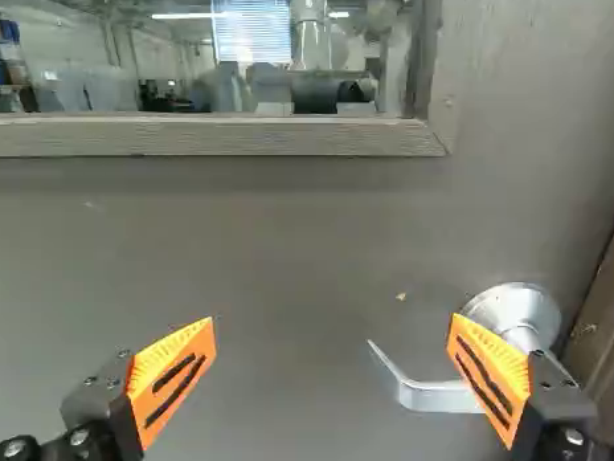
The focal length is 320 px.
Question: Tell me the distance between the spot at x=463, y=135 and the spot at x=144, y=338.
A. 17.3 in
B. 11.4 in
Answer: B.

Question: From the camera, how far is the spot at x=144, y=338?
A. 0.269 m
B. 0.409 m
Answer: A.

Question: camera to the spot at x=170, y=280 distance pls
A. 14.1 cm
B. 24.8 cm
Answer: B.

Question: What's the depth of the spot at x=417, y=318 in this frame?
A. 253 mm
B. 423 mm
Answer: A.

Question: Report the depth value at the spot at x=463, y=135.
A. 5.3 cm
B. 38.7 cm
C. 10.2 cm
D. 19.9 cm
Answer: D.

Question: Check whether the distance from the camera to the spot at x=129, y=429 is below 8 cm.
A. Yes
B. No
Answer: B.

